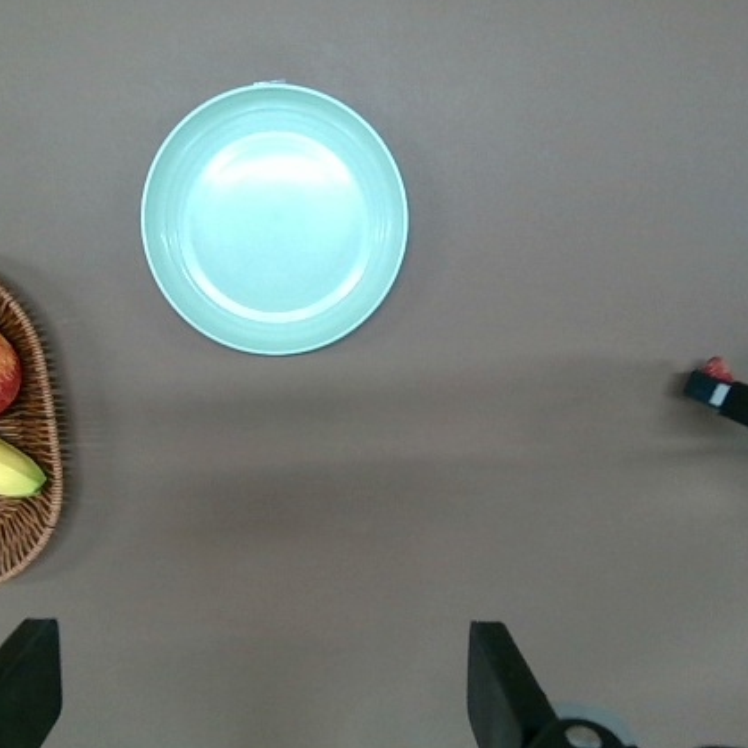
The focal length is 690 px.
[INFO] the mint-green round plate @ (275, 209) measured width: 20 centimetres
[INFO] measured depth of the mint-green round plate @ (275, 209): 53 centimetres
